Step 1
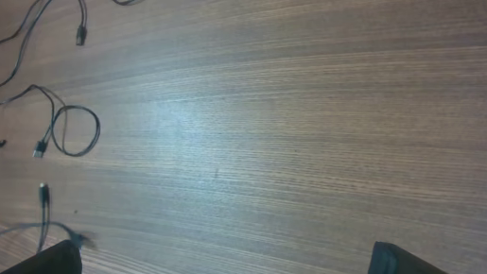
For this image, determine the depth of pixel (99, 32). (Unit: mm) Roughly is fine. 506
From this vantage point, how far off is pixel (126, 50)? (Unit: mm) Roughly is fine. 477
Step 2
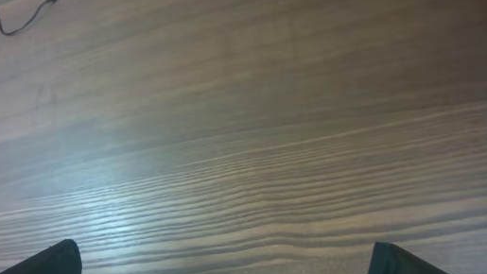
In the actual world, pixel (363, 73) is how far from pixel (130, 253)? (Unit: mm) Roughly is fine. 406
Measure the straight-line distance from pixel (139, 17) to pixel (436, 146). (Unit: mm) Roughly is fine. 532
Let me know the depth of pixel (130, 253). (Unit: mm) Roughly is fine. 408
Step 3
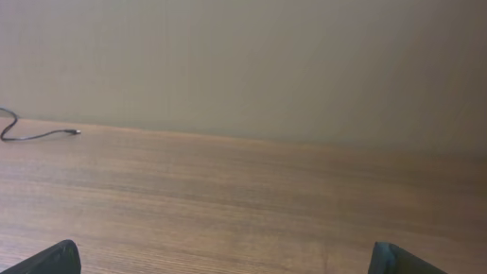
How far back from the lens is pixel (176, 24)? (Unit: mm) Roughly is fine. 576
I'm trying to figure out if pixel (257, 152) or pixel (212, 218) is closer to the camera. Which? pixel (212, 218)
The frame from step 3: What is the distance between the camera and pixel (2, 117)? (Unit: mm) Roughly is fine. 678
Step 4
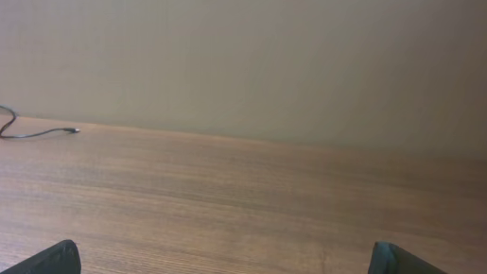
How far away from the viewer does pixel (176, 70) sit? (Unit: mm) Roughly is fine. 612
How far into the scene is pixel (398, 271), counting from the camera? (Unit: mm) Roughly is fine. 83
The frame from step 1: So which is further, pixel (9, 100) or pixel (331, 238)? pixel (9, 100)
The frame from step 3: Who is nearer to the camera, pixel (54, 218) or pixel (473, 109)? pixel (54, 218)
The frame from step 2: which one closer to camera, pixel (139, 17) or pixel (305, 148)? pixel (305, 148)
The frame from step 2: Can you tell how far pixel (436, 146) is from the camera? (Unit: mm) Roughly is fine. 377
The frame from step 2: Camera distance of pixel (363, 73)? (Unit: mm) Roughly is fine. 434
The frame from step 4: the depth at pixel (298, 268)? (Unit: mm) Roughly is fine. 332
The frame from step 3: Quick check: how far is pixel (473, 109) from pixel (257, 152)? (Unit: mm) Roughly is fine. 408
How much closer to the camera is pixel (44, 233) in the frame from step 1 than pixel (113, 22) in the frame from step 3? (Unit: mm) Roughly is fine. 102
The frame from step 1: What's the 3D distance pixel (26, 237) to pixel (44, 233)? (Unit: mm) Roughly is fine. 47
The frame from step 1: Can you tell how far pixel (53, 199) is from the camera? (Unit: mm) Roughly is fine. 488
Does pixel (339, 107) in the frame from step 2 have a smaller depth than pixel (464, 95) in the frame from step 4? Yes.
